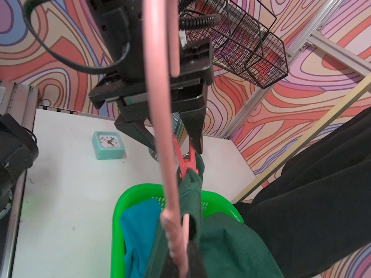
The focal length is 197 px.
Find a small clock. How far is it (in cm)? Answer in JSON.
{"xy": [108, 145], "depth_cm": 46.7}
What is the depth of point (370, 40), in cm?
57.2
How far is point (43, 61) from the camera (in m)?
0.474
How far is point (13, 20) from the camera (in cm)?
40.4
